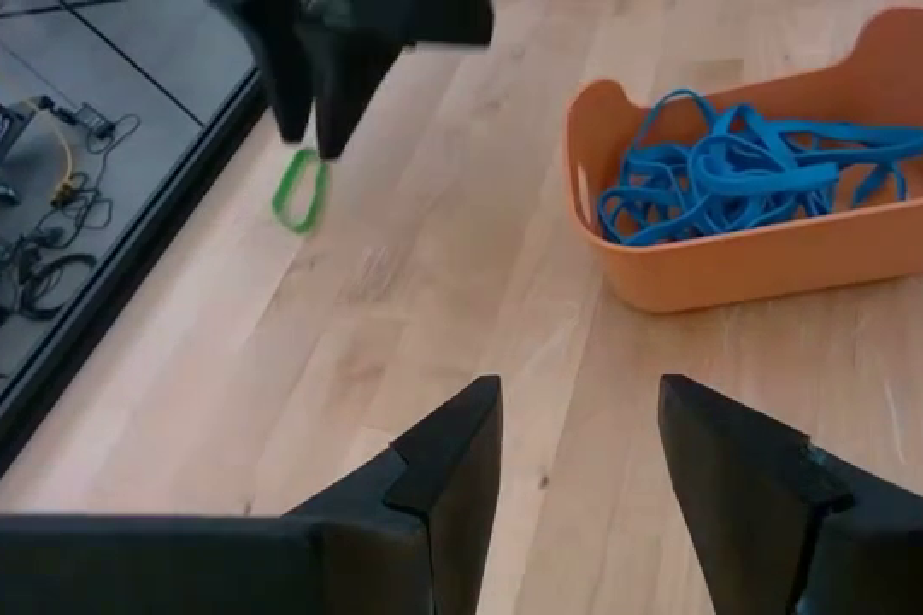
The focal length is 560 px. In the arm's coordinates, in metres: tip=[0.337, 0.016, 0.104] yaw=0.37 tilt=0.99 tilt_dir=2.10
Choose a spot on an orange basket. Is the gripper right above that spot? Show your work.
Orange basket: pixel (884, 240)
Where the gripper would land: (632, 542)
Error right in the picture ~ 0.098 m
Error up in the picture ~ 0.081 m
Picture right, in the arm's axes = (cos(yaw), sin(yaw)) = (cos(0.37), sin(0.37)) = (0.932, 0.362)
Picture up, in the arm's axes = (-sin(yaw), cos(yaw)) = (-0.362, 0.932)
Move = error right * picture right + error up * picture up = 0.098 * (0.932, 0.362) + 0.081 * (-0.362, 0.932) = (0.062, 0.111) m
Target = tip + move = (0.337, 0.016) + (0.062, 0.111) = (0.399, 0.127) m
Distance to move = sqrt(0.062**2 + 0.111**2) = 0.127 m
Lined up (within 0.02 m)? 0.127 >= 0.02, so no
